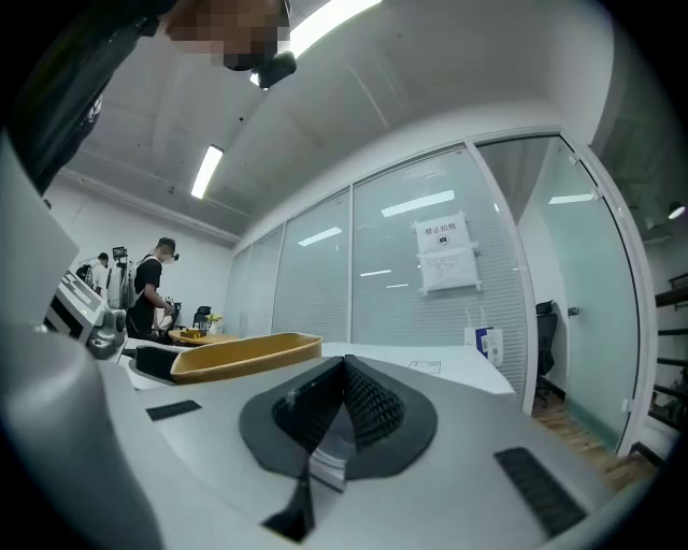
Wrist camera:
which farther point x=349, y=249 or point x=318, y=145: point x=318, y=145
point x=359, y=333 z-depth (metres): 1.1
camera depth of point x=396, y=144 (metres): 1.3
point x=433, y=225 distance from viewpoint (metres): 0.9
sensor-to-point x=283, y=229 distance (metres): 2.1
